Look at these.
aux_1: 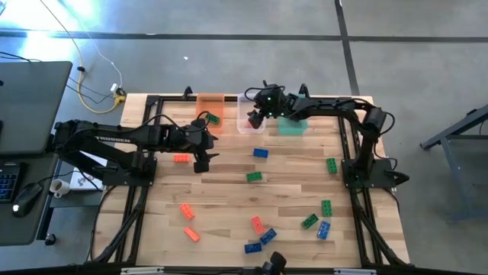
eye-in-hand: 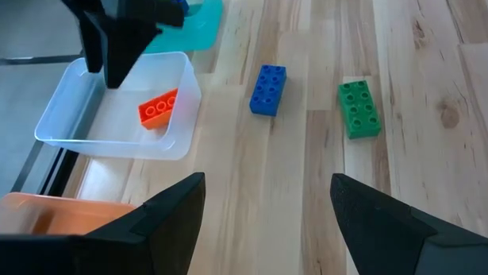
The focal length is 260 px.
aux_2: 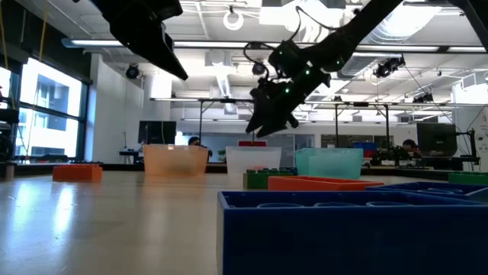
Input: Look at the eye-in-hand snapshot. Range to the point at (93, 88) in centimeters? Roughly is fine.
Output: Looks like 39 cm.
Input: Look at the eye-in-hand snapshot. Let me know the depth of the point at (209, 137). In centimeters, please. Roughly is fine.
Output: It's about 33 cm away.
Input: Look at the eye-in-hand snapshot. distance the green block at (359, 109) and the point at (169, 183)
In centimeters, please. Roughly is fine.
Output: Around 24 cm.
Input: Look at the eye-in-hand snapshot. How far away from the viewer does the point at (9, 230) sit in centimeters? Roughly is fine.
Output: Close to 28 cm.
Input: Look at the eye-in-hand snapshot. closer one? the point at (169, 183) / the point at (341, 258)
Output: The point at (341, 258) sits closer.
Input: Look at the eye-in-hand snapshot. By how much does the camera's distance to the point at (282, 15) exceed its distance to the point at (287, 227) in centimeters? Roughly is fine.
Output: About 13 cm further away.
